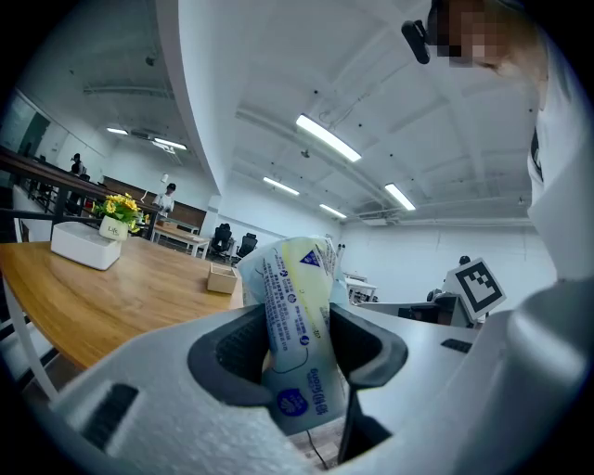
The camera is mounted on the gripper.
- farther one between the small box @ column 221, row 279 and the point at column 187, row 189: The point at column 187, row 189
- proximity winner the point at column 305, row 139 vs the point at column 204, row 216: The point at column 305, row 139
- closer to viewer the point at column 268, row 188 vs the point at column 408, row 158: The point at column 408, row 158
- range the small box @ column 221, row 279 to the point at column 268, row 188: 5.5 m
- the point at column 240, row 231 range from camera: 5.3 m
